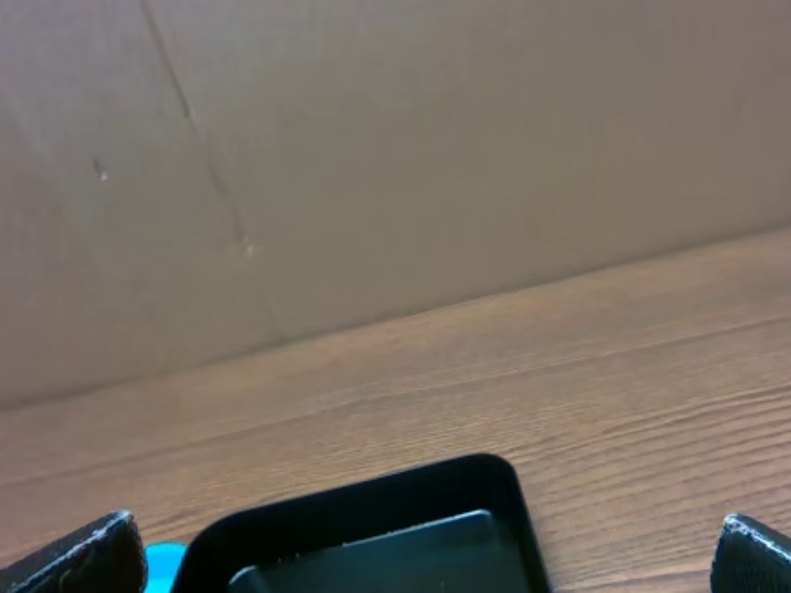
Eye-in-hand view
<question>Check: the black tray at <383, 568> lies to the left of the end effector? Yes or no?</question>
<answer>Yes</answer>
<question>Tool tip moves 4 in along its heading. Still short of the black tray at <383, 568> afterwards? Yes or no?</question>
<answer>Yes</answer>
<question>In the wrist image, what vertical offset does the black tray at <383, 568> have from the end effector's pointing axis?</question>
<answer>Down 7.4 in</answer>
